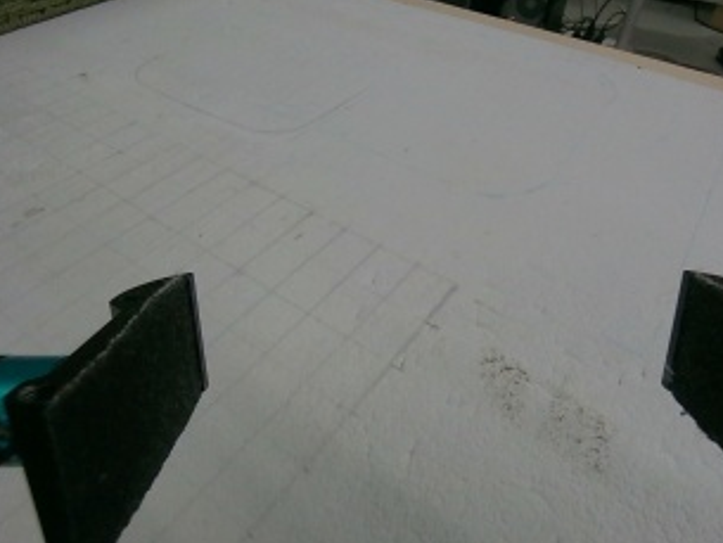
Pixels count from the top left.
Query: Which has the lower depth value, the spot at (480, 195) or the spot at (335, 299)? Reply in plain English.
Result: The spot at (335, 299).
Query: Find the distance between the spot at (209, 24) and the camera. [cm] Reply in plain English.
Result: It's about 40.5cm away.
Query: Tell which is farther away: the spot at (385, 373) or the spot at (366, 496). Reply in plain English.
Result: The spot at (385, 373), I'd say.
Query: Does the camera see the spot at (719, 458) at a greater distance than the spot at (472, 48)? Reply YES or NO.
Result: NO
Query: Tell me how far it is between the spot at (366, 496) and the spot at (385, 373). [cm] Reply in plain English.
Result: About 4.4cm.
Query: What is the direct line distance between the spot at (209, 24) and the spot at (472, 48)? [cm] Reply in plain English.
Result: Just about 20.4cm.
